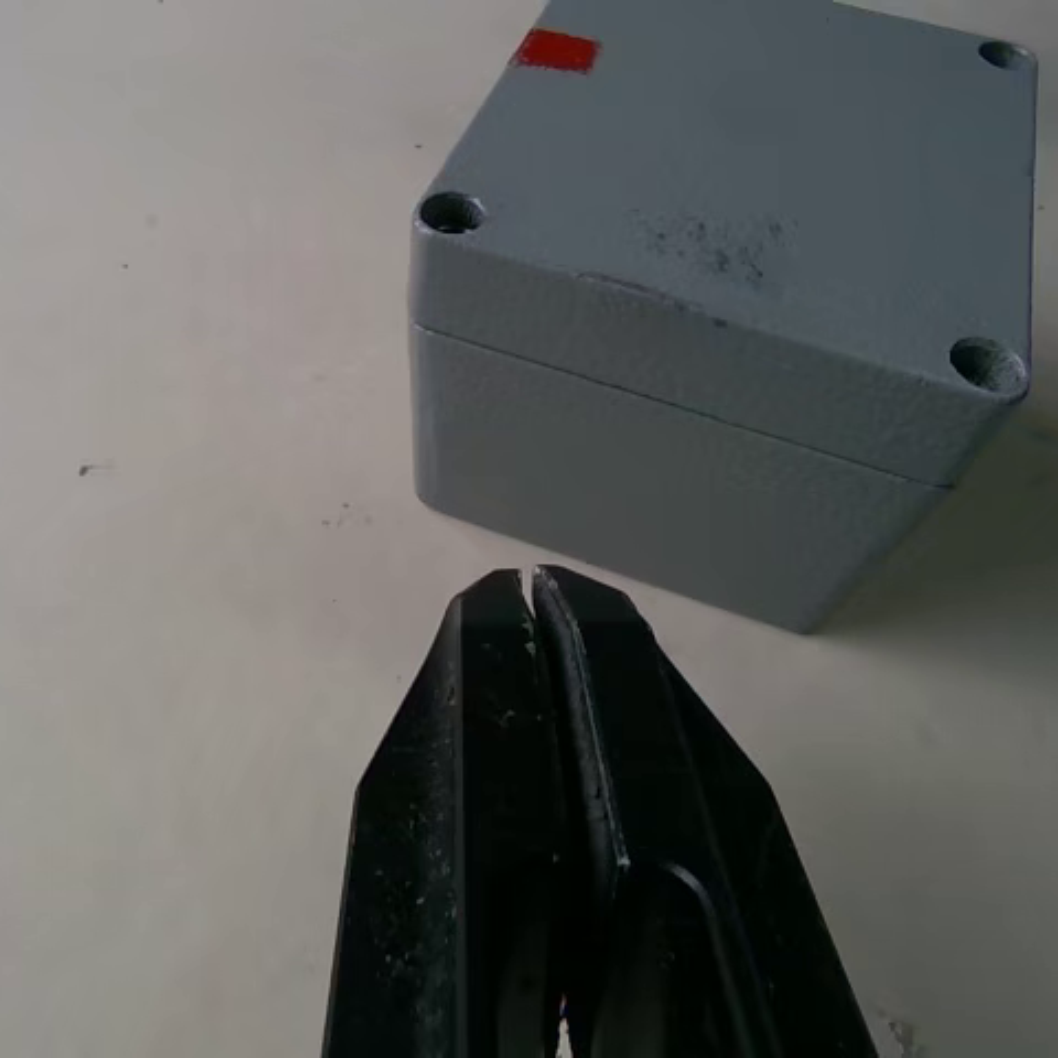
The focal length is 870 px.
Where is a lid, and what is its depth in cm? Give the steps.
Location: (746, 186)
Opposite edges: (476, 116), (1029, 281)
Size in the image = √((1029 − 476)² + (281 − 116)²) = 577 px
True size ≈ 7.0 cm
Depth = focal length × true size / size in the image = 870 × 7.0 / 577 = 10.6 cm
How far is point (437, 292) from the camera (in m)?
0.105
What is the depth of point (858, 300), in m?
0.095
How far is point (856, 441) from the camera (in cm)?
10.0
